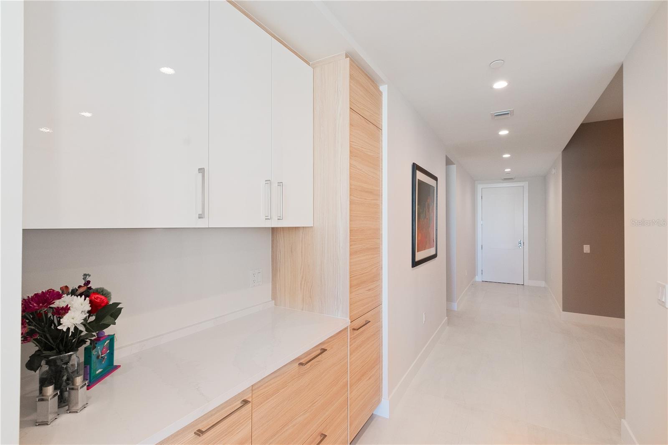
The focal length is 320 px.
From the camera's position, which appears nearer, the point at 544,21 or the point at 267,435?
the point at 267,435

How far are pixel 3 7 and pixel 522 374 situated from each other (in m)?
3.90

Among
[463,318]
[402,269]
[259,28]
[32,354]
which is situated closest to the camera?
[32,354]

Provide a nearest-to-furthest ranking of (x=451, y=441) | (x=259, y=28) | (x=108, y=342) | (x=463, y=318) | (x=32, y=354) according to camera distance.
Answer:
1. (x=32, y=354)
2. (x=108, y=342)
3. (x=259, y=28)
4. (x=451, y=441)
5. (x=463, y=318)

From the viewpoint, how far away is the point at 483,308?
5.41 metres

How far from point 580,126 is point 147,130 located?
532 centimetres

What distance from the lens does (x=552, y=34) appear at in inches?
71.2

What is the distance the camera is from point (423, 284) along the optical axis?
3.29 meters

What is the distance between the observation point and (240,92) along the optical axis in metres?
1.47

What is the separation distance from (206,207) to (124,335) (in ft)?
2.13

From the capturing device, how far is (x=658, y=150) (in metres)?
1.60

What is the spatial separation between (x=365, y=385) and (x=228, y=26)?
2.16 m

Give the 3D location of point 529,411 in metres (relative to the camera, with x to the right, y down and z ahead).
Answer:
(1.48, 1.43, 2.45)

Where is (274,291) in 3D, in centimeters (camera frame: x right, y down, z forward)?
(-40, 46, 217)

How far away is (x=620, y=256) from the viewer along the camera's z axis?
14.0 feet

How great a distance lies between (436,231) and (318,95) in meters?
2.40

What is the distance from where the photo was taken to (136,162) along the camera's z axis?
3.52 ft

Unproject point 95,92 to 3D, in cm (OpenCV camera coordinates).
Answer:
(-72, -39, 97)

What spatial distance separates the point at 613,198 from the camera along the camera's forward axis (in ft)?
14.1

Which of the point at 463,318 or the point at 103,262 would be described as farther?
the point at 463,318

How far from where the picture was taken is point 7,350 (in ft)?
2.25

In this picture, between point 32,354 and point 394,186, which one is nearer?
point 32,354

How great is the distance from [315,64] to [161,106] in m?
1.17
